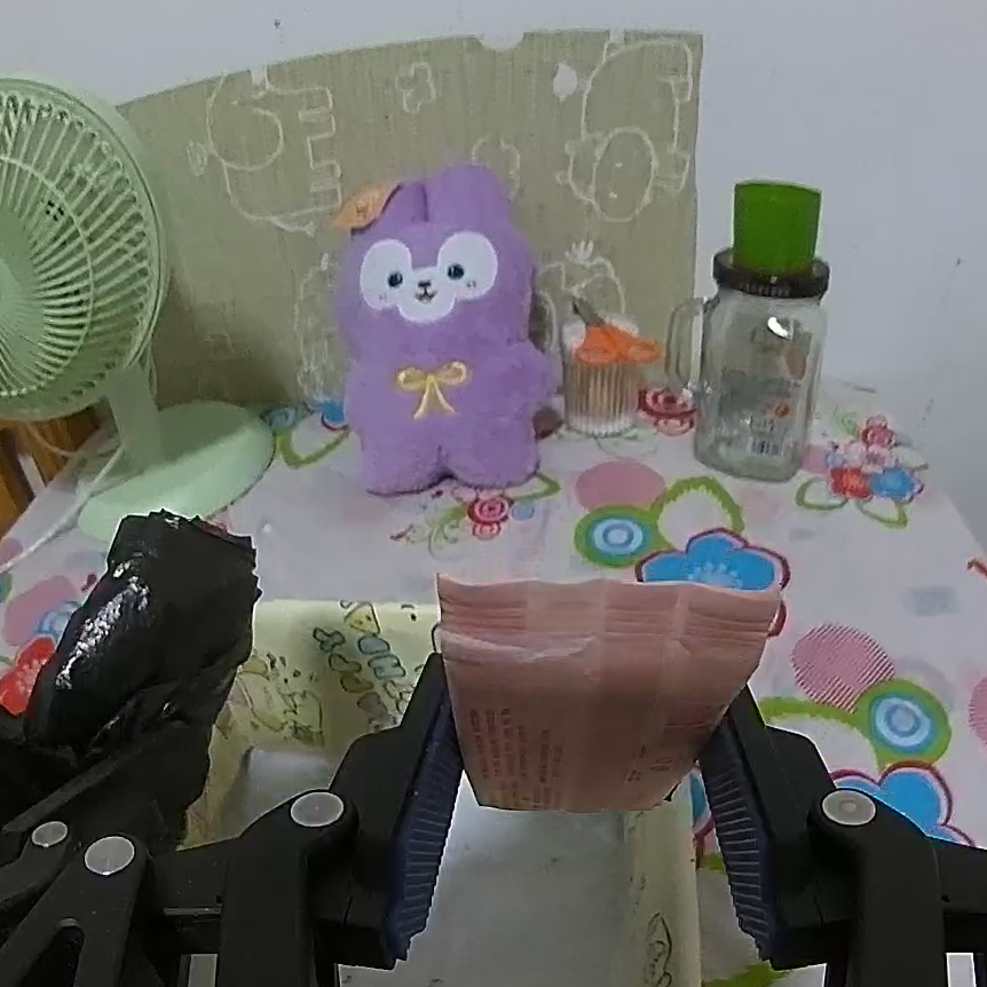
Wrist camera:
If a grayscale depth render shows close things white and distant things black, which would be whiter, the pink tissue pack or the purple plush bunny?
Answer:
The pink tissue pack.
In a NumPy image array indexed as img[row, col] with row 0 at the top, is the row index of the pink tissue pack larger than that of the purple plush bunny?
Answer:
Yes.
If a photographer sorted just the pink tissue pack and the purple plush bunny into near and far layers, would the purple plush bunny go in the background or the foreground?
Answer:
The background.
